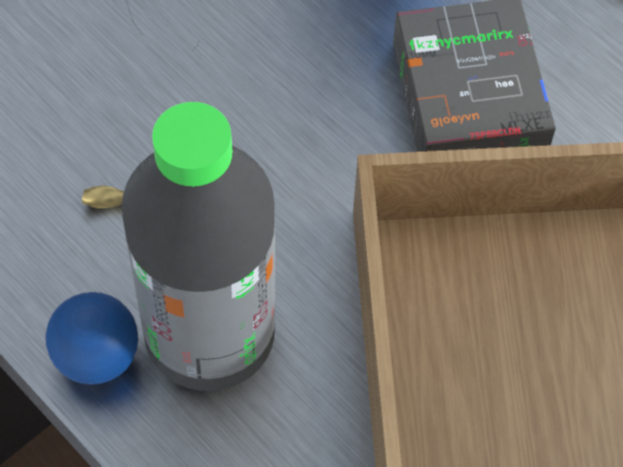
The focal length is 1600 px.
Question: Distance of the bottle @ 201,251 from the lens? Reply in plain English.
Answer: I'd say 637 mm.

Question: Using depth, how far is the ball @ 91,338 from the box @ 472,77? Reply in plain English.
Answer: Approximately 235 mm.

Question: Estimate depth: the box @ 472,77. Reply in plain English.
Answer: Depth: 804 mm.

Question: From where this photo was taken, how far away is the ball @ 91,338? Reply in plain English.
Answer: Estimated at 720 mm.

